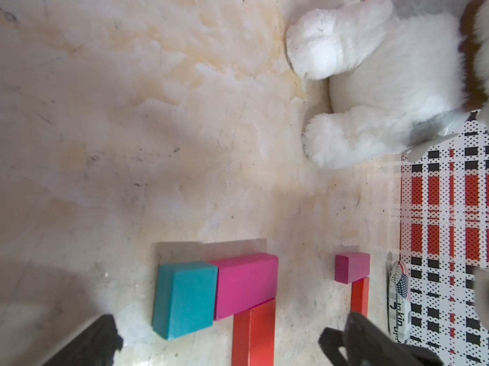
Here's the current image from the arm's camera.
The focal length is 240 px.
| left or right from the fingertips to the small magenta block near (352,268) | Right. |
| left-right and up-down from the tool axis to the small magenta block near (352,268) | Right 0.150 m, down 0.120 m. |
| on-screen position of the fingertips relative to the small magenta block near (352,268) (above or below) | Below. |
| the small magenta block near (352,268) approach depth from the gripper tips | 0.155 m. |
